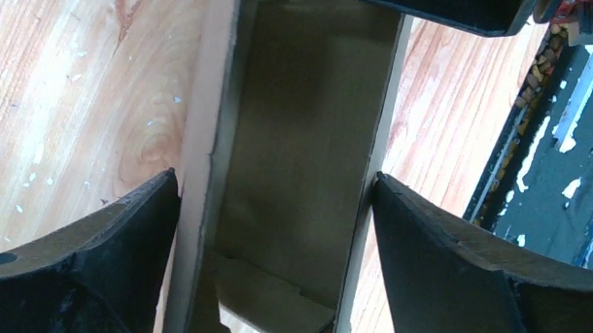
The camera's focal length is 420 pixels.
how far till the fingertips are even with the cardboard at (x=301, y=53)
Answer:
0.036 meters
